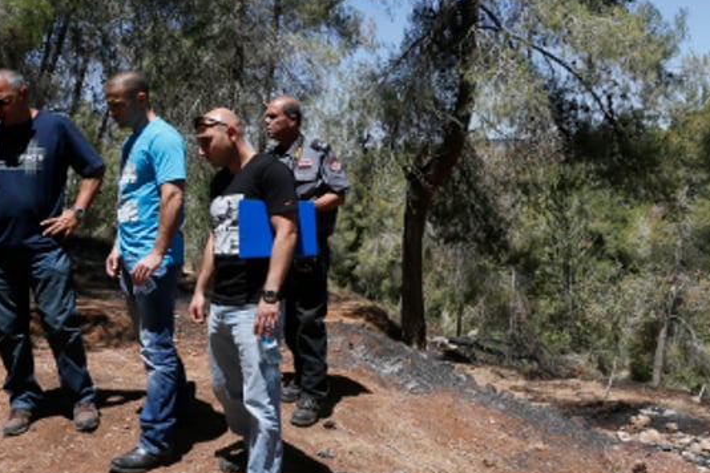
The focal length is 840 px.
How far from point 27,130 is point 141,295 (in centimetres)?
104

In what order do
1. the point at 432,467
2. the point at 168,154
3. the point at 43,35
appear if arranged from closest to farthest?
the point at 168,154 → the point at 432,467 → the point at 43,35

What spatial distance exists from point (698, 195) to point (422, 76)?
44.8ft

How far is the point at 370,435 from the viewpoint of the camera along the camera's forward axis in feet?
16.9

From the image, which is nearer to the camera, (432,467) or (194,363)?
(432,467)

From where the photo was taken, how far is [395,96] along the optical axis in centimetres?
1012

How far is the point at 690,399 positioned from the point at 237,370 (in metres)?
7.92

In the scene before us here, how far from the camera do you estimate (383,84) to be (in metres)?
10.2

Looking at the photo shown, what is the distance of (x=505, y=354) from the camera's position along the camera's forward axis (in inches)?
644

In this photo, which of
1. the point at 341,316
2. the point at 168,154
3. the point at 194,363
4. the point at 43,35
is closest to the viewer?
the point at 168,154

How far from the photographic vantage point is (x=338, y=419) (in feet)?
17.3

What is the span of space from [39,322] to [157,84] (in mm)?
7070

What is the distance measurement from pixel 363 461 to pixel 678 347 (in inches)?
783

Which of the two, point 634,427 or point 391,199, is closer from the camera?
point 634,427

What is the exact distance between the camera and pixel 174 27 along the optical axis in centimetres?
1288

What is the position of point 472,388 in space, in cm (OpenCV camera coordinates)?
(94, 118, 674)

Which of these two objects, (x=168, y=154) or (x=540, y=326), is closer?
(x=168, y=154)

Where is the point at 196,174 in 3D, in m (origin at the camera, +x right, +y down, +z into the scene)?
(-2.47, -1.00, 13.32)

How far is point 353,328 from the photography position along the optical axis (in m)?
7.66

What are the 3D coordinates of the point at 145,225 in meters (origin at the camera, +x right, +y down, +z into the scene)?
(-0.97, -0.07, 4.02)

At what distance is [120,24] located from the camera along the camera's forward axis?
1416cm

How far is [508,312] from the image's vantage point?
710 inches

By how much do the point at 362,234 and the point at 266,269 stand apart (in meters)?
25.5
